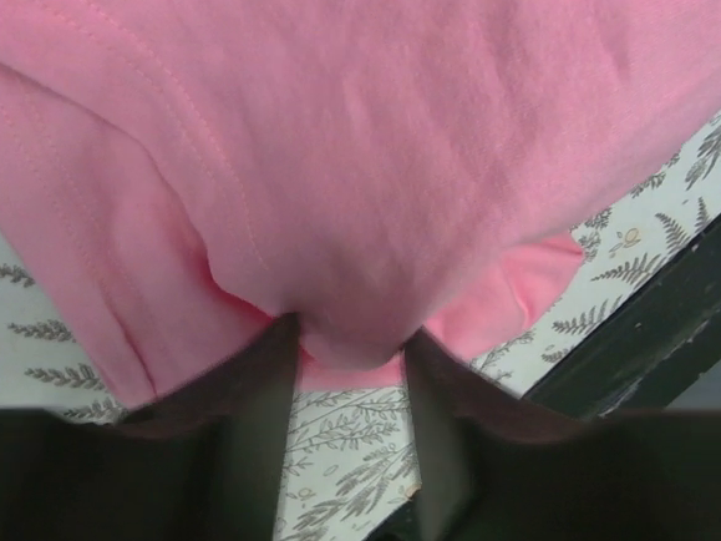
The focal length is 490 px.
Query: Can you tell how far pixel 39,178 is from the camera?
Result: 12.9 cm
Query: How far are pixel 514,424 and pixel 111,91 from each other?
Result: 12.2 cm
Query: Need depth of pixel 514,424 from the camera.
Result: 7.0 cm
Query: Distance from camera to pixel 313,304: does it exceed 30 cm? (Y/N)
Result: N
